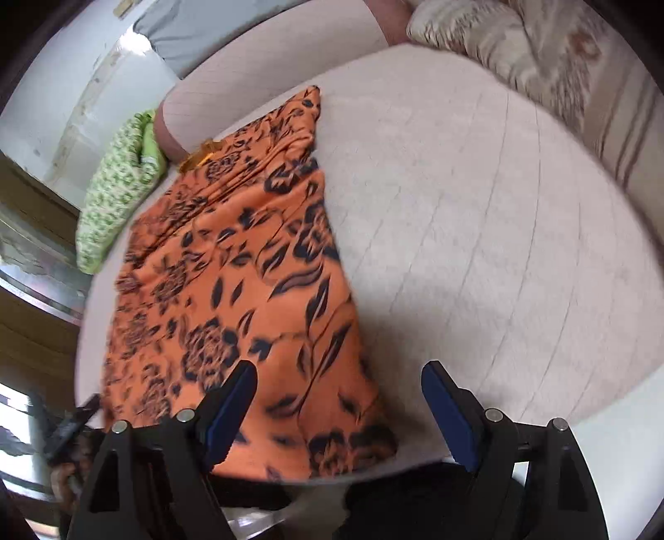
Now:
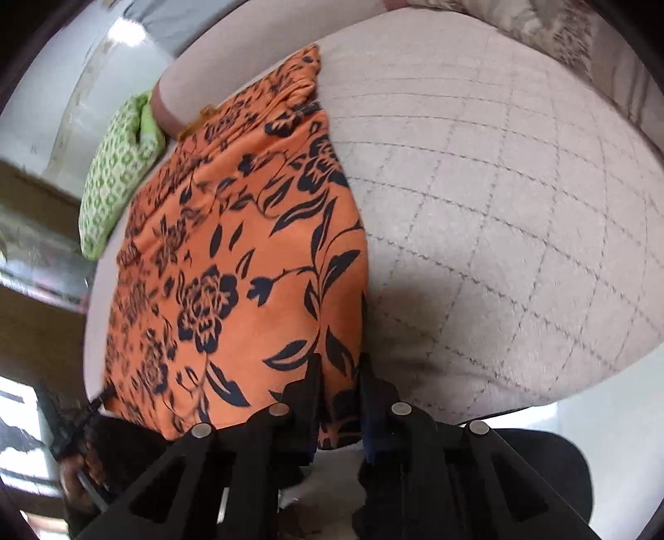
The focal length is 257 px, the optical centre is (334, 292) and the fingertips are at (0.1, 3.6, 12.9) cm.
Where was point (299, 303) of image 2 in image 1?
[293, 363]
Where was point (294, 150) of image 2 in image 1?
[291, 211]
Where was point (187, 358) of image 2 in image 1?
[191, 398]
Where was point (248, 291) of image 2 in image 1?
[249, 348]
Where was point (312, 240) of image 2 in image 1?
[307, 310]
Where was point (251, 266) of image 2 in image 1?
[251, 325]
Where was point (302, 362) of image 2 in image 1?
[294, 412]
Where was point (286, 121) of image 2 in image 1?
[285, 179]
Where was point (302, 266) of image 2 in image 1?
[297, 332]
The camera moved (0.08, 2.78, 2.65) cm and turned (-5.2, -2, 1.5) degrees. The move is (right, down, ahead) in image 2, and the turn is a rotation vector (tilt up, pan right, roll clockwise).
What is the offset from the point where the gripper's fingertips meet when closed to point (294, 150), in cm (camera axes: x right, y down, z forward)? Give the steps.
Same point in image 1: (291, 211)
Lens distortion: too large to triangulate
Estimated depth ≈ 18.8 cm
Right of the camera ≈ -3.3 cm
Down from the camera ≈ -11.8 cm
From the fingertips = (right, down, depth) − fingertips = (-3.3, -11.8, 18.8) − (0.1, 3.6, 12.9) = (-3.4, -15.4, 5.9) cm
Would the fingertips close on that exact spot? no
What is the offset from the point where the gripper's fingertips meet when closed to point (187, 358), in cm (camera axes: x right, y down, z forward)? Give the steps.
Same point in image 1: (191, 398)
Lens distortion: too large to triangulate
Estimated depth ≈ 17.9 cm
Right of the camera ≈ -11.9 cm
Down from the camera ≈ 5.4 cm
From the fingertips = (right, down, depth) − fingertips = (-11.9, 5.4, 17.9) − (0.1, 3.6, 12.9) = (-12.0, 1.8, 5.0) cm
Would the fingertips close on that exact spot? no
